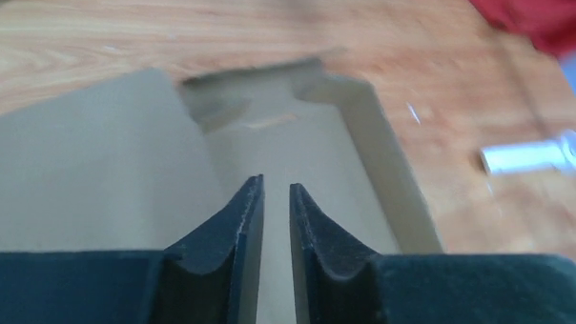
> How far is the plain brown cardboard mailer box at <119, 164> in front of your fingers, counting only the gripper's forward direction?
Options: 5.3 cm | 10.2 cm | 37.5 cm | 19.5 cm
10.2 cm
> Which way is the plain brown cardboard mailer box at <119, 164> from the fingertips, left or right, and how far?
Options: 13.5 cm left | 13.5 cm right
13.5 cm left
